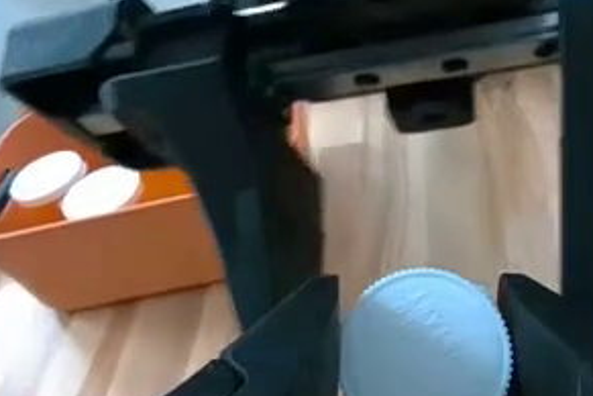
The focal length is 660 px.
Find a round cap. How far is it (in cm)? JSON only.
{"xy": [424, 341], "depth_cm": 9.4}
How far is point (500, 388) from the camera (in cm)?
9.1
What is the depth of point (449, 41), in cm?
14.4
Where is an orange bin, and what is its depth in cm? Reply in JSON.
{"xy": [139, 252], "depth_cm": 36.2}
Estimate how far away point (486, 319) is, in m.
0.094
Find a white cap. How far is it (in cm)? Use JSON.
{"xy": [47, 176], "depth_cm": 40.1}
